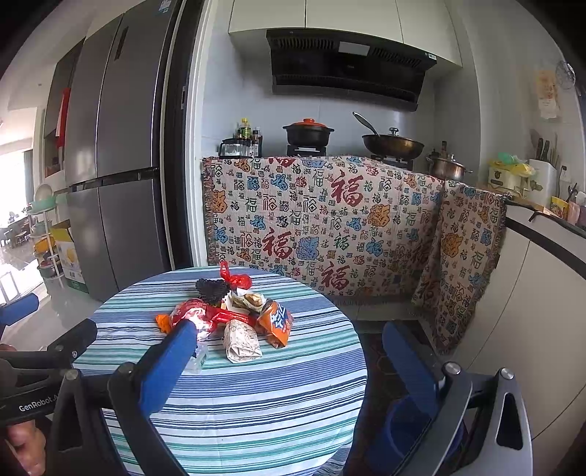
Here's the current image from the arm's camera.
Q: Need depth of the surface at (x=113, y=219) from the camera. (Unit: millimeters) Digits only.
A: 849
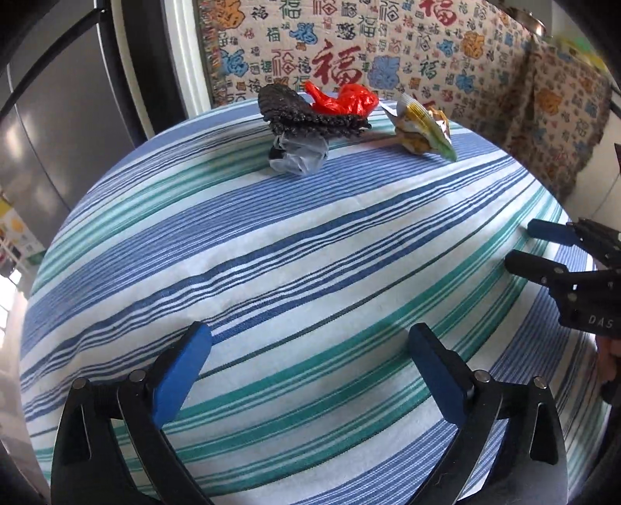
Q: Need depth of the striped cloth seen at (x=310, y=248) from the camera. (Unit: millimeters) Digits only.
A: 140
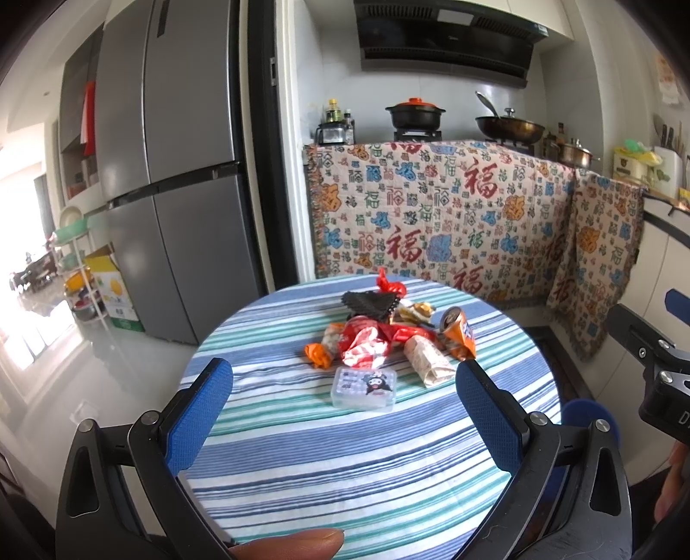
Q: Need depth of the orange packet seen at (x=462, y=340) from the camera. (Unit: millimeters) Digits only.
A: 395
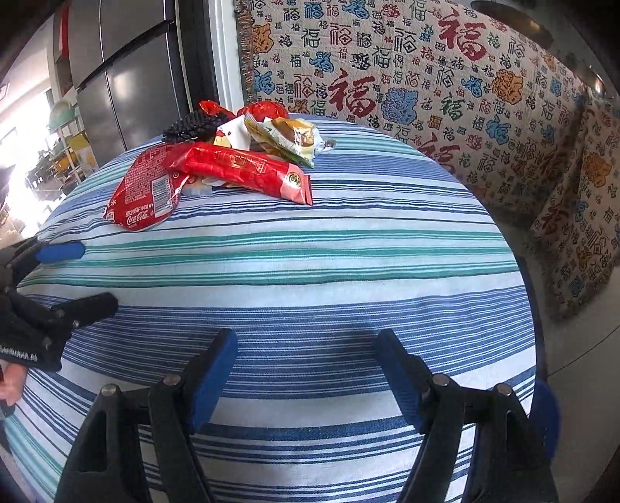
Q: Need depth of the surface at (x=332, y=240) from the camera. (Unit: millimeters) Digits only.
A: 169
